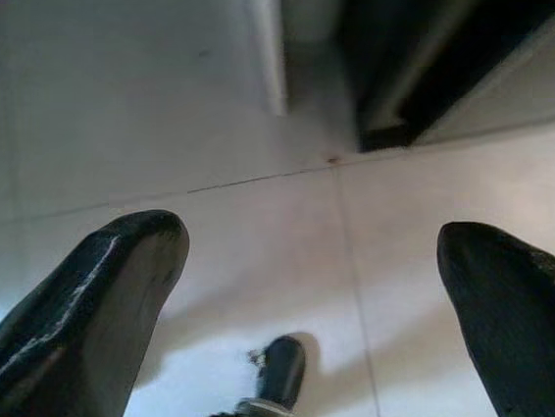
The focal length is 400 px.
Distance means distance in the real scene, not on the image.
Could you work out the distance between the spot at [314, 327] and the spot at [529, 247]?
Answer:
~56.6 centimeters
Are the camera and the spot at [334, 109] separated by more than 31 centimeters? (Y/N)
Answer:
Y
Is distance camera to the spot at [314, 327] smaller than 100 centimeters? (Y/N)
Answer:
Y
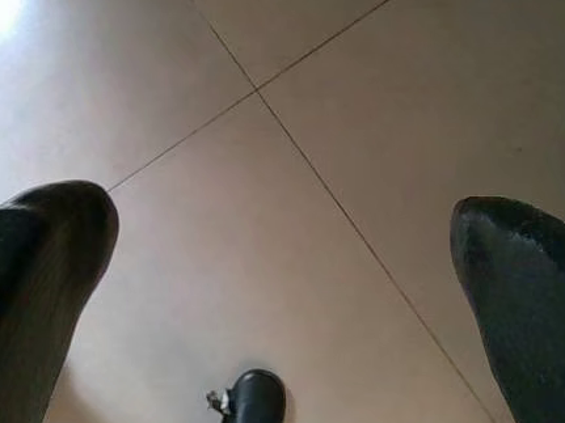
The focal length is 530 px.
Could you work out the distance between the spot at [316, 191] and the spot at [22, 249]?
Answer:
~62.4 centimeters
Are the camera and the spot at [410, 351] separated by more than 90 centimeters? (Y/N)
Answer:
N
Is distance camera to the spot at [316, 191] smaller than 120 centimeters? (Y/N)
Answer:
Y
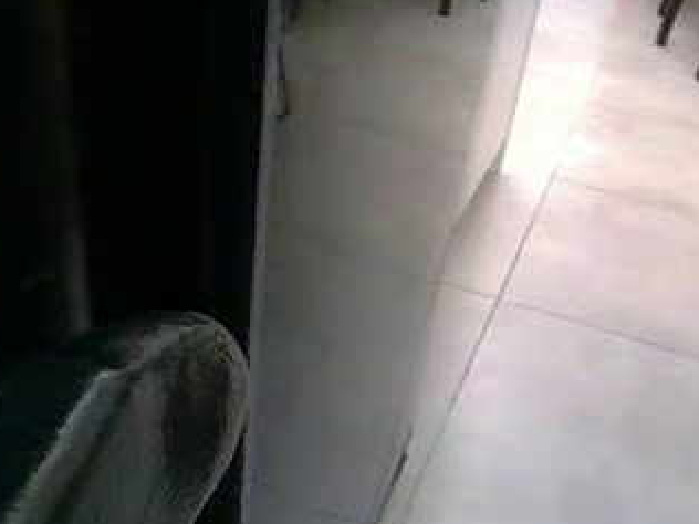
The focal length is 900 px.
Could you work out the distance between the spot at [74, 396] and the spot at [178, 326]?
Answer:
~2.1 centimeters
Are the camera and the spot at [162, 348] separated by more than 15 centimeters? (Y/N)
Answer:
N
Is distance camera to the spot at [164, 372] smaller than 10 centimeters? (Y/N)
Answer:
Y
